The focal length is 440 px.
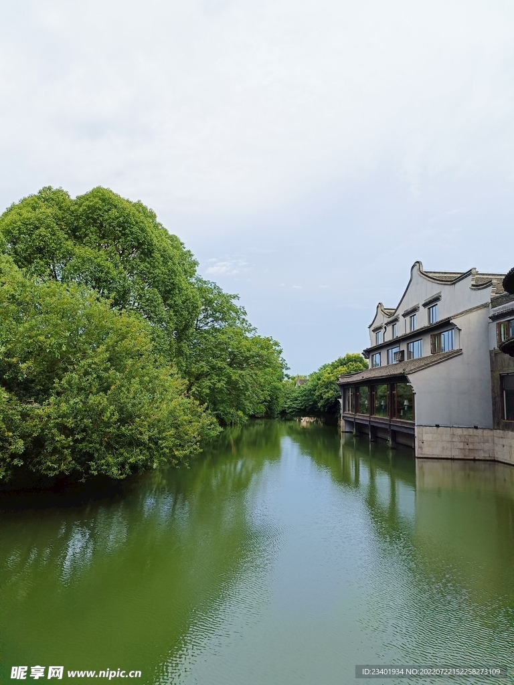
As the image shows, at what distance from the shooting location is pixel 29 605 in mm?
6020

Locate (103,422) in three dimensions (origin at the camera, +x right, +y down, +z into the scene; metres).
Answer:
(-3.44, 1.79, 9.93)

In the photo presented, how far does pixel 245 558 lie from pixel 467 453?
13.1 m

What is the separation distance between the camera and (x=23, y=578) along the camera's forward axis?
271 inches

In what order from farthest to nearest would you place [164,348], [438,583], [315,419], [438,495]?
[315,419], [164,348], [438,495], [438,583]

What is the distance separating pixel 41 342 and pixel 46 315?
2.38 feet

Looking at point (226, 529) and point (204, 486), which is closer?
point (226, 529)

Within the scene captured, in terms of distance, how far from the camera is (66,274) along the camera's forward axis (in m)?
14.5

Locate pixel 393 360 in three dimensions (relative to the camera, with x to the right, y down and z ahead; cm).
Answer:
(822, 111, 2664)

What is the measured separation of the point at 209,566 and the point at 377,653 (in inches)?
128

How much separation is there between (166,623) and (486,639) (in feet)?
12.6

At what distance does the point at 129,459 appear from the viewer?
10258 millimetres

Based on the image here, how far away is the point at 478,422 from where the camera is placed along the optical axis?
707 inches

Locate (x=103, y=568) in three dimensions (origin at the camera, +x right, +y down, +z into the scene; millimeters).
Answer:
(-2506, 3696, 7238)

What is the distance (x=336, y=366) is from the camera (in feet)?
138

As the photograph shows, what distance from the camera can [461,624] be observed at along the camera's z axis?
18.0 feet

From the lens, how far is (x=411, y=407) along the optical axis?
61.4ft

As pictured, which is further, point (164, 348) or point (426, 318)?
point (426, 318)

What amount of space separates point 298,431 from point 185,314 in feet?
62.7

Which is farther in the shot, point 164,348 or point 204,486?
point 164,348

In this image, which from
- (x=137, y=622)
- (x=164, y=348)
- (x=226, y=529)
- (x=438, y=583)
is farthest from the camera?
(x=164, y=348)

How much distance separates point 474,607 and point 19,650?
18.6ft

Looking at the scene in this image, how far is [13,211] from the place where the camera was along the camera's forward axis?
15773mm
